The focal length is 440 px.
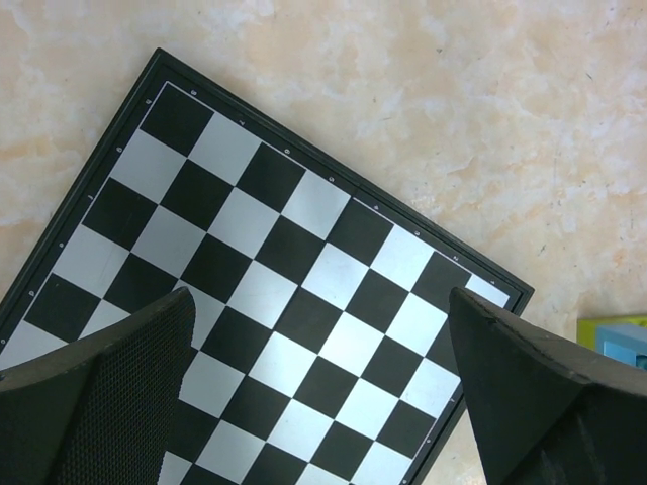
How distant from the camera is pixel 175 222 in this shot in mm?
285

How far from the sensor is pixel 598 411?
0.069 metres

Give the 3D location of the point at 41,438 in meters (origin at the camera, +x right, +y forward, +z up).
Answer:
(-0.044, 0.068, -0.031)

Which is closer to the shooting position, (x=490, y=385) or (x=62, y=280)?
(x=490, y=385)

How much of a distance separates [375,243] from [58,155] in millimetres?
223

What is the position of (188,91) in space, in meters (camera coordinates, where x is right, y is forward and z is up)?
(-0.088, 0.282, 0.098)

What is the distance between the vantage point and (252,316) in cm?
29.7

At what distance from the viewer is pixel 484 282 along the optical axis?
324mm

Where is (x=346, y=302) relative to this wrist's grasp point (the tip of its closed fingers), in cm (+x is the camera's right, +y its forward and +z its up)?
(1.7, 15.8, -2.3)

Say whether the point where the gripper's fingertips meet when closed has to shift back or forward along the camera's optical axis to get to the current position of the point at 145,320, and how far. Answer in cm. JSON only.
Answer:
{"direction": "back", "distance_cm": 3.9}

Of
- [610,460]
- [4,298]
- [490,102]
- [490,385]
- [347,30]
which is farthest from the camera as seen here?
[490,102]

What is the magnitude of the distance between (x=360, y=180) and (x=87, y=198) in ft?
0.586

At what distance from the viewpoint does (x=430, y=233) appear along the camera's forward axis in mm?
315

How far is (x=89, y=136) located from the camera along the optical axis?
0.292 meters

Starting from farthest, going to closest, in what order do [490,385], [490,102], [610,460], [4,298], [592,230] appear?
[592,230], [490,102], [4,298], [490,385], [610,460]

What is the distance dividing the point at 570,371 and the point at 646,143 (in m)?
0.377

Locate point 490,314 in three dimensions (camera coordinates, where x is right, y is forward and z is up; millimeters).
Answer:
(44, 115, -19)

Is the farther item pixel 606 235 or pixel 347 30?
pixel 606 235

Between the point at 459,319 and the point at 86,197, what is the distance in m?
0.244

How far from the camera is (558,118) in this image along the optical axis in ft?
1.141

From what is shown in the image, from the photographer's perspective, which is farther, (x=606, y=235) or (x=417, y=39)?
(x=606, y=235)

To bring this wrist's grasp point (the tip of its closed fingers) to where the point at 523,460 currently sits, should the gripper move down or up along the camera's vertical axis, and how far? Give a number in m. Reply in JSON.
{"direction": "down", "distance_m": 0.028}

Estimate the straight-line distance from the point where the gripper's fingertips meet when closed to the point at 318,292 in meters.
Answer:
0.155

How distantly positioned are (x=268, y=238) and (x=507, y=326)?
20.7 cm

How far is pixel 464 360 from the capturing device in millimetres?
131

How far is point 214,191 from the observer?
11.34 inches

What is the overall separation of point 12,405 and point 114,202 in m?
0.240
